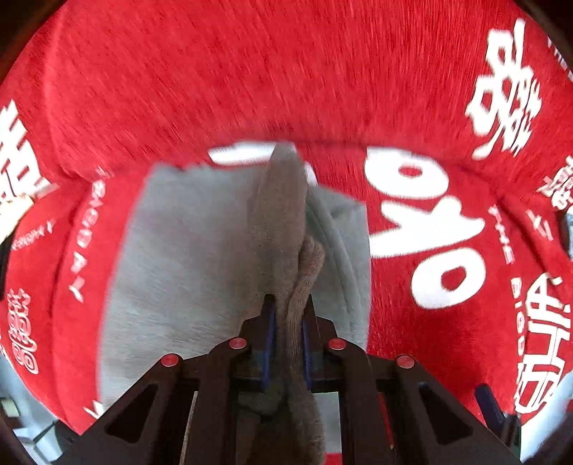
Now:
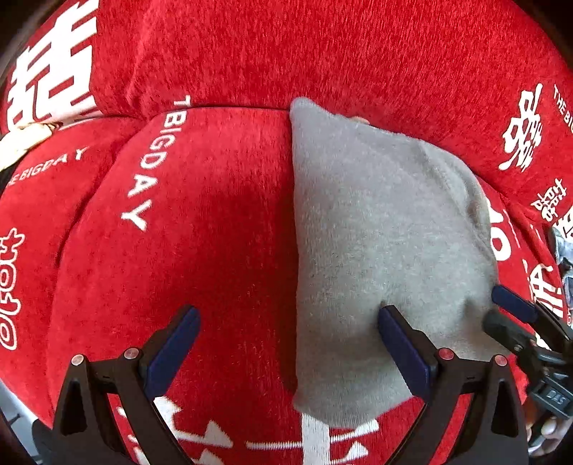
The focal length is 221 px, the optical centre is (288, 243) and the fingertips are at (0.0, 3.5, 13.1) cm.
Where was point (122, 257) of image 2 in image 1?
[74, 321]
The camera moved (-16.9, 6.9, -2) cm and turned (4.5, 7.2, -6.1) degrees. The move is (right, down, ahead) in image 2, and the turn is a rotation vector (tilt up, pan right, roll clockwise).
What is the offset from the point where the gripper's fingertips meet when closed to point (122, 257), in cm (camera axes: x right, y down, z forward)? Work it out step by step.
In image 1: (74, 321)
Lens distortion: too large to triangulate
Depth ≈ 14.6 cm
Right of the camera ≈ -13.8 cm
Down from the camera ≈ 1.2 cm
From the fingertips = (right, down, depth) − fingertips = (-13.8, 1.2, 14.6) − (0.0, 3.5, 13.1) = (-13.8, -2.3, 1.5) cm
If I closed now, would that point be between the fingertips? no
